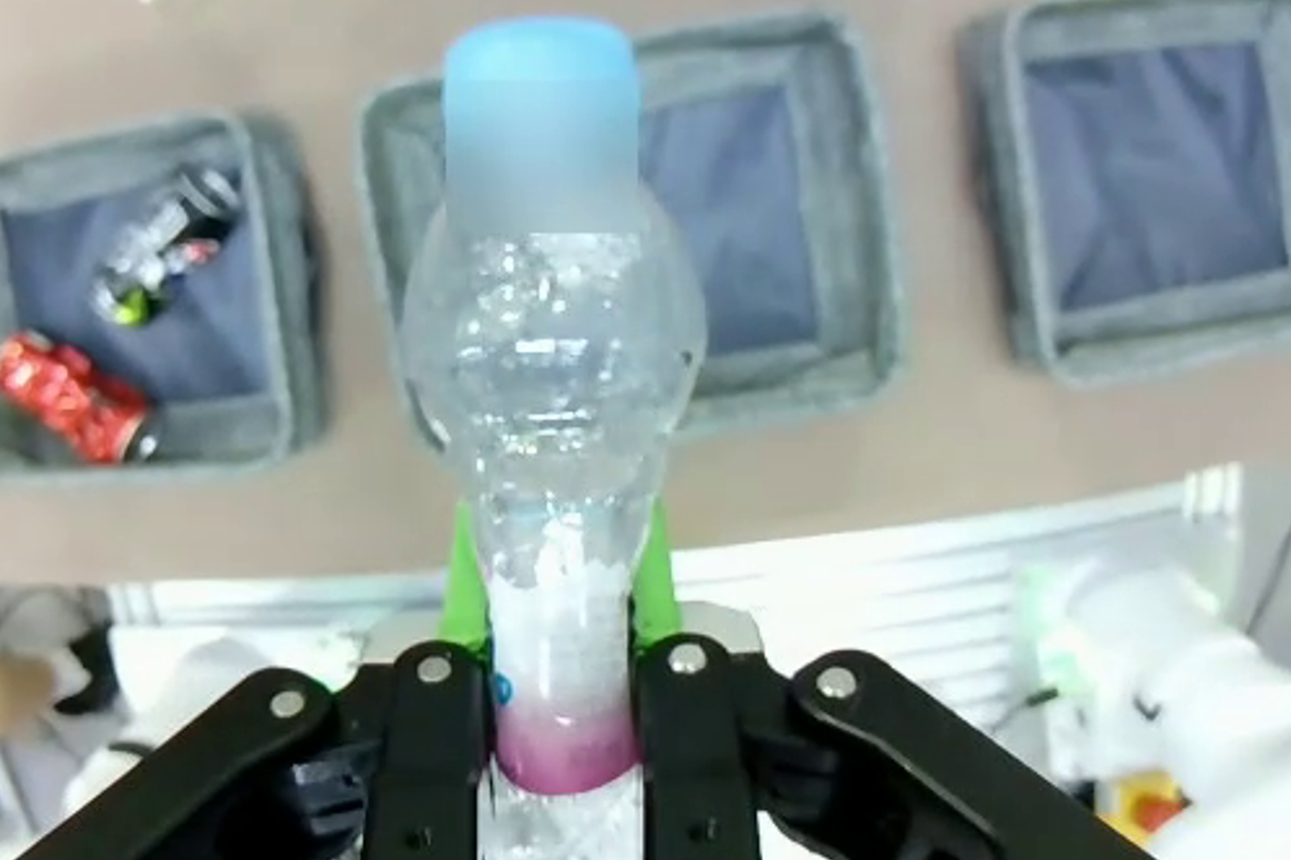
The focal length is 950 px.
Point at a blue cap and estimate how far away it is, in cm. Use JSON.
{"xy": [537, 89], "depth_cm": 12.1}
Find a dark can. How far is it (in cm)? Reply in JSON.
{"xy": [193, 216], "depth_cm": 57.7}
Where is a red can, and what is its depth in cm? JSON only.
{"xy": [42, 374], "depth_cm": 60.9}
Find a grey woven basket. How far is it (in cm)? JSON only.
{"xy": [216, 436], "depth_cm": 63.4}
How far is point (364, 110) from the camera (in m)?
0.502
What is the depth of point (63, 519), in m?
0.677
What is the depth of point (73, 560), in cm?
67.8
